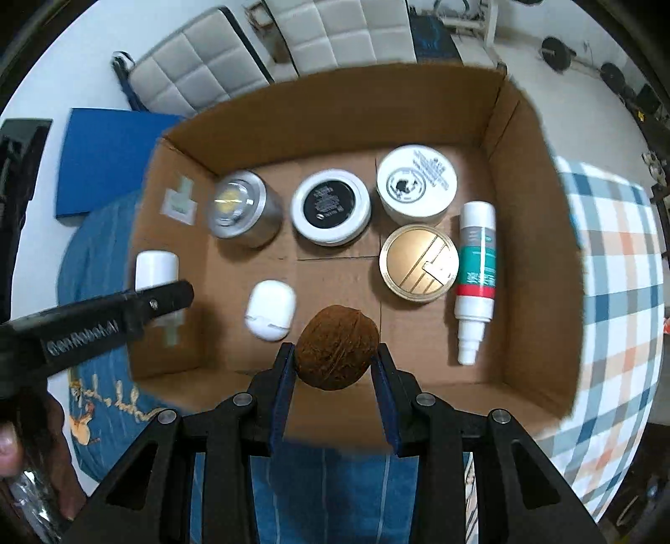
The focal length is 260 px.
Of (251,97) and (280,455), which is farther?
(280,455)

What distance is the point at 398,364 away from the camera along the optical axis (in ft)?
0.71

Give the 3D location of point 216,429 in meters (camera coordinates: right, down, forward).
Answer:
(-0.035, 0.043, 0.061)

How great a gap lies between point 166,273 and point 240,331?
0.13m

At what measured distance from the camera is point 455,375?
20.3cm

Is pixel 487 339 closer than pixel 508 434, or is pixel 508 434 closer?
pixel 508 434

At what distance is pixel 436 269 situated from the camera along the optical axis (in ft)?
0.63

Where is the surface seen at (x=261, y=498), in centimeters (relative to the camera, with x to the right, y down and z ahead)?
(-9.2, 27.4, 23.1)

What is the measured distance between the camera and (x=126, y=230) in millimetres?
314

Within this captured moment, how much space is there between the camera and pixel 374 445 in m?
0.12

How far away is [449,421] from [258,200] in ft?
0.69

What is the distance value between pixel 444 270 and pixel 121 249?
454 mm

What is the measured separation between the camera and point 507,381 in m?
0.18

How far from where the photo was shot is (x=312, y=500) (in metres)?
0.22

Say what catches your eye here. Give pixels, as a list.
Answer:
- blue bedspread (96, 234)

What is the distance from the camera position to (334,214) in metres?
0.22

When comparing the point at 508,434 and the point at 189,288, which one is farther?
the point at 189,288
